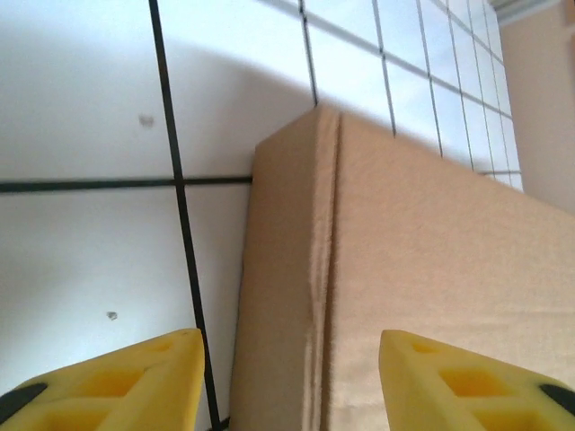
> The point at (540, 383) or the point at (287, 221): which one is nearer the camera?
the point at (540, 383)
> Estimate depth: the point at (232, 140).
164 mm
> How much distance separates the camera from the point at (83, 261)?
114 mm
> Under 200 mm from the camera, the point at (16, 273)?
yes
